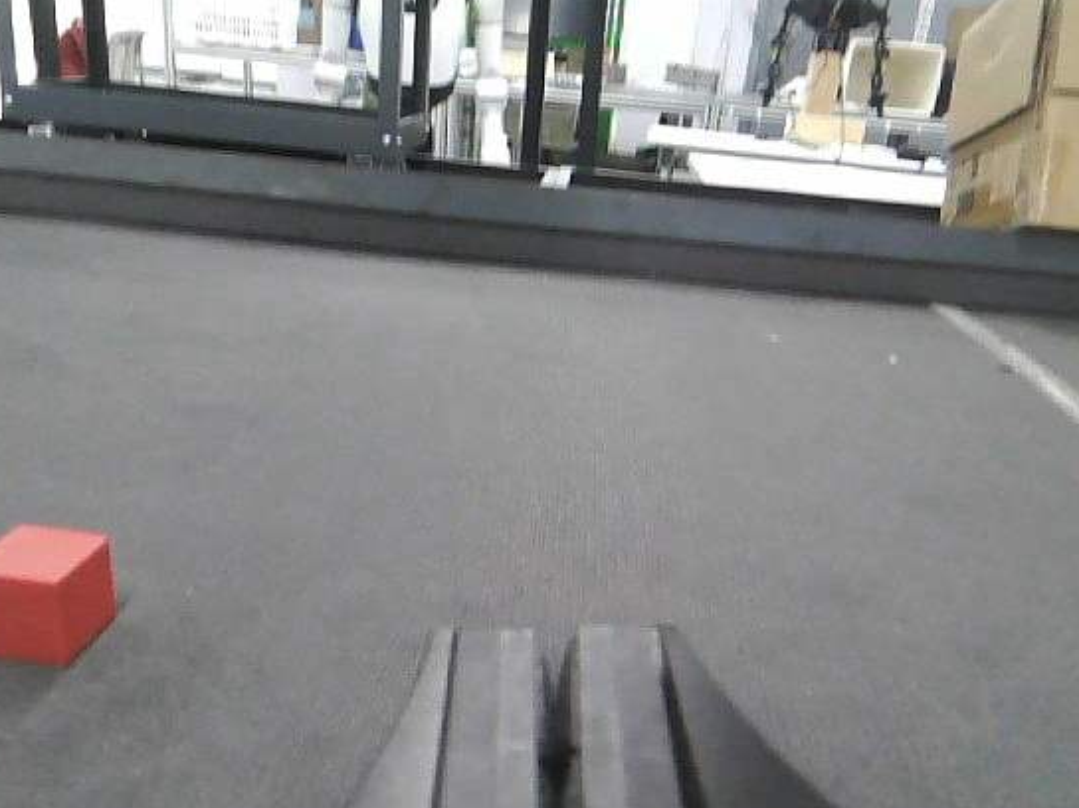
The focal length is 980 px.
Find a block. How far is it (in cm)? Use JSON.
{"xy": [40, 597], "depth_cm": 33.9}
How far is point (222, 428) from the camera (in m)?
0.555
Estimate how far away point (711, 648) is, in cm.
39.4
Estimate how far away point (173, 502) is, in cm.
46.9
